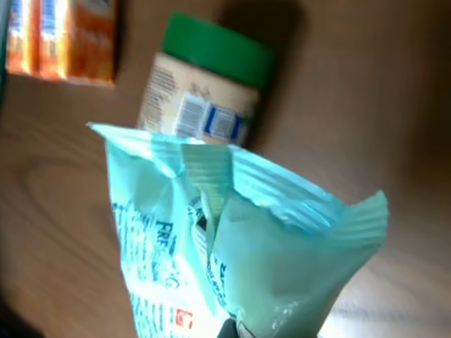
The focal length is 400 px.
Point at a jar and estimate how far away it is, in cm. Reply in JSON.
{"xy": [210, 72], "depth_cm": 21.5}
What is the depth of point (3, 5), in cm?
34.4
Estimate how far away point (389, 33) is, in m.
0.23
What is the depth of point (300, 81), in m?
0.26
